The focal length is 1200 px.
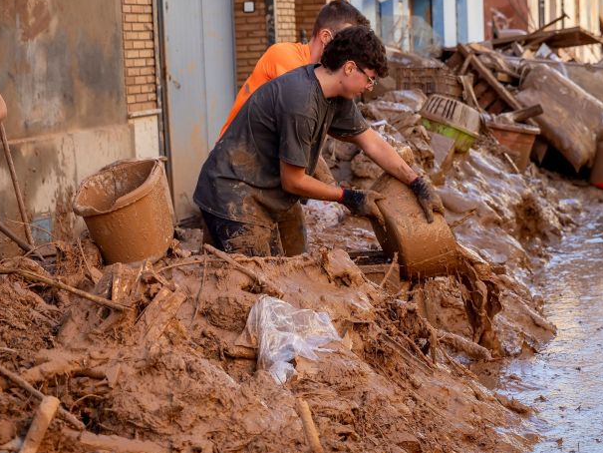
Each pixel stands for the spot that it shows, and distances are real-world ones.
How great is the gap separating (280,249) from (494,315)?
60.7 inches

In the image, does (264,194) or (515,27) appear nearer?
(264,194)

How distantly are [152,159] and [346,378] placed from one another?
1.82 meters

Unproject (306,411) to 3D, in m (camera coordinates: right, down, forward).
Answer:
(0.02, 0.62, 3.99)

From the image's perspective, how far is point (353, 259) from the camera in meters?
6.33

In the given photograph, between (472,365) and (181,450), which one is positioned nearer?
(181,450)

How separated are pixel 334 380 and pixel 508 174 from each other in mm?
7477

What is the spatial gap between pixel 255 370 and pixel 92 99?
510 centimetres

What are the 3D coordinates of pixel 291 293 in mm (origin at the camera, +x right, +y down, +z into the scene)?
(-45, 300, 5347)

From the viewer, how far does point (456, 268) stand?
6.31 meters

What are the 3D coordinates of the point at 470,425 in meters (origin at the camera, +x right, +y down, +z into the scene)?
(0.75, 0.88, 5.29)

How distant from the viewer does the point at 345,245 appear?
28.3 feet

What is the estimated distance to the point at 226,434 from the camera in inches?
170

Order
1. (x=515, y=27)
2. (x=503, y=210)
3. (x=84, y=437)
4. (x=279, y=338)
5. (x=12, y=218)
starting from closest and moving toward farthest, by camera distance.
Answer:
1. (x=84, y=437)
2. (x=279, y=338)
3. (x=12, y=218)
4. (x=503, y=210)
5. (x=515, y=27)

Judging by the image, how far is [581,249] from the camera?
10737 millimetres

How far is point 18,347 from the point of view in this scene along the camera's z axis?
4.48 metres

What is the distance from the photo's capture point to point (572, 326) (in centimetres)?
757

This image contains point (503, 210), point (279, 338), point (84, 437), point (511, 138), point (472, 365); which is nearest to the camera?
point (84, 437)

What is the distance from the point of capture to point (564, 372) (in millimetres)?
6457

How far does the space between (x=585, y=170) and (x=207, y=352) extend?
33.2 ft

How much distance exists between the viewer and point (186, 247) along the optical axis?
8.31 m

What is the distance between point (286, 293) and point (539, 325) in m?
2.55

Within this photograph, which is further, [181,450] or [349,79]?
[349,79]
